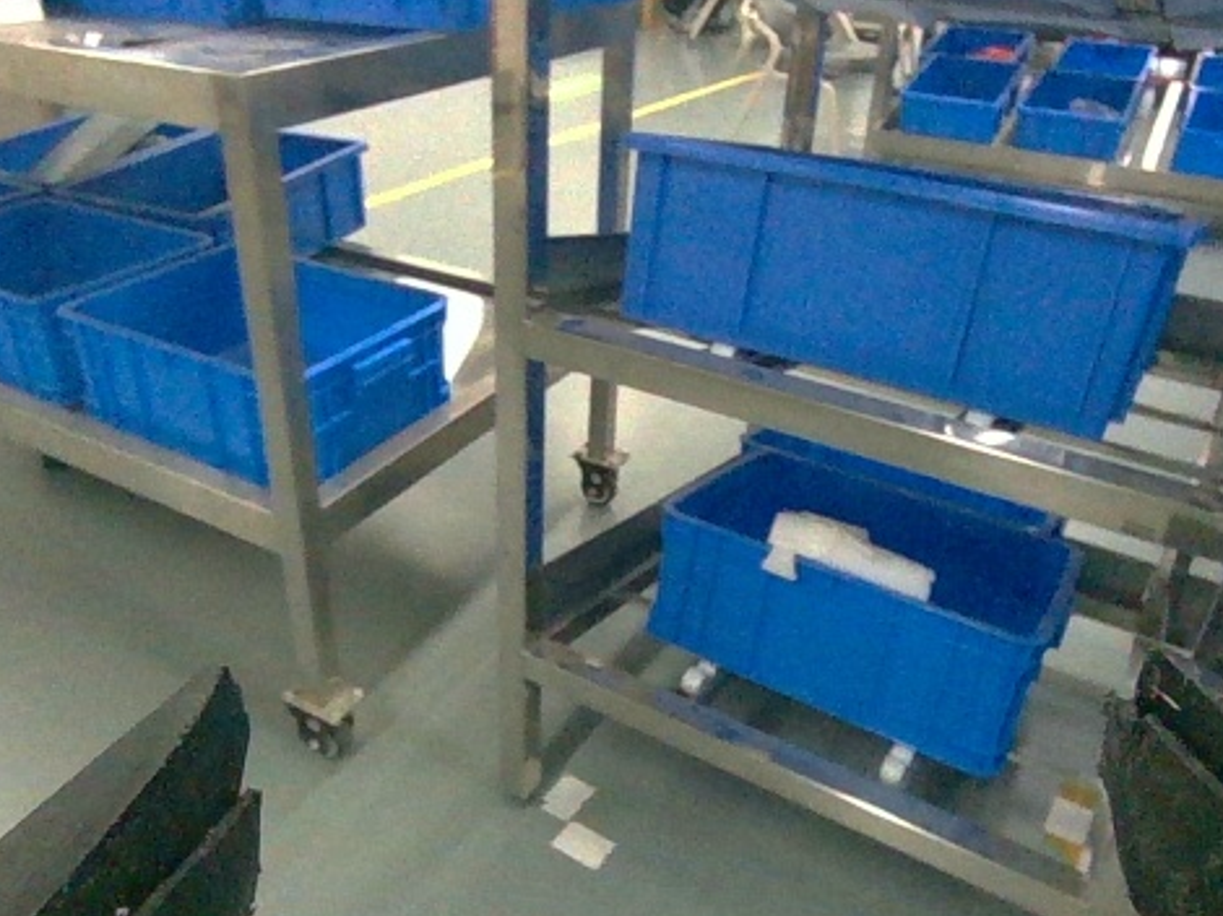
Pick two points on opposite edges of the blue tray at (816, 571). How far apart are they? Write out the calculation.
True span ≈ 42.2 cm
Endpoints: (666, 508), (1040, 667)
Span in pixels = √((1040 − 666)² + (667 − 508)²) = 406 px
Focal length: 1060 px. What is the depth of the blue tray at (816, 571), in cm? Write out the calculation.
Distance from the camera = focal length × true span ÷ span in pixels = 1060 × 42.2 ÷ 406 = 110.2 cm
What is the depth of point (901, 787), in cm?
109.2
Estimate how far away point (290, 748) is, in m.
1.46
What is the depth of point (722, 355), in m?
0.97
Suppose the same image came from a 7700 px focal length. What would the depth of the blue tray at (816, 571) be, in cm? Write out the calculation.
Distance from the camera = focal length × true span ÷ span in pixels = 7700 × 42.2 ÷ 406 = 800.3 cm
